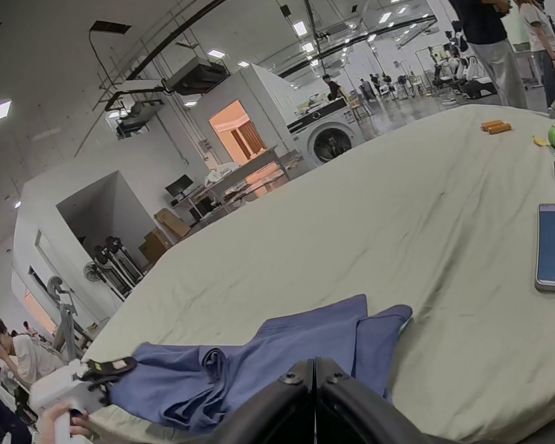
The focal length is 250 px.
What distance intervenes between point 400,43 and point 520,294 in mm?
9230

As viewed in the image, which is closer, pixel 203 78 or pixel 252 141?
pixel 203 78

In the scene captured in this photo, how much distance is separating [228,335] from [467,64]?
18.138 feet

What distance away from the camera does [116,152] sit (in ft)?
17.70

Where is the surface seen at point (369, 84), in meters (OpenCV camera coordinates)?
(2.824, -4.659, 7.085)

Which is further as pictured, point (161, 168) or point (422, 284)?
point (161, 168)

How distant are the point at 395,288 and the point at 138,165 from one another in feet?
22.90

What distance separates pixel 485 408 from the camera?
0.11m

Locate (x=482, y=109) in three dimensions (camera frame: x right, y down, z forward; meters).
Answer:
(0.814, -0.510, 0.721)

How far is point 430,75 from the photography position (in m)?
6.16

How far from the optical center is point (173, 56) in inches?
261.05

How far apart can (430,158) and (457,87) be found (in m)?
5.50

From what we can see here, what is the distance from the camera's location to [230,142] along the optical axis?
759.5 cm

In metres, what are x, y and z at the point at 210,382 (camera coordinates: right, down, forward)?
(-0.105, 0.223, 0.298)

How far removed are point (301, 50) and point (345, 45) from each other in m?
1.51

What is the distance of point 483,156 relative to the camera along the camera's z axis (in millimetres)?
421

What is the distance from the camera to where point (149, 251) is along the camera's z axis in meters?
5.87

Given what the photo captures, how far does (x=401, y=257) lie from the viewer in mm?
327

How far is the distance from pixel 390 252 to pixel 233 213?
1059 millimetres

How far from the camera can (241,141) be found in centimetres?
759.5

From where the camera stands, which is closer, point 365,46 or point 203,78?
point 203,78

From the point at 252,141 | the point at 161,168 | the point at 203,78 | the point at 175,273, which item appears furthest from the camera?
the point at 252,141

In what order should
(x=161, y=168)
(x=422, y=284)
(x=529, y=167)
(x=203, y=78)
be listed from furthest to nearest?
(x=161, y=168) > (x=203, y=78) > (x=529, y=167) > (x=422, y=284)
